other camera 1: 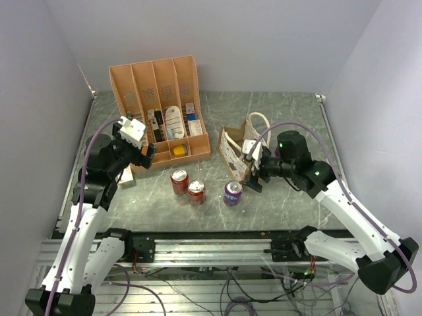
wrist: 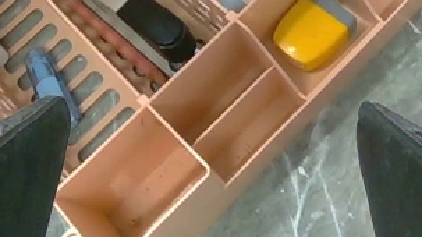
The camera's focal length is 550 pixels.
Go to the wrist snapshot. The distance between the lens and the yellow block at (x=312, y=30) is 15.4 inches.
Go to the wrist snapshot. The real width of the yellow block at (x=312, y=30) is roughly 2.2 inches.
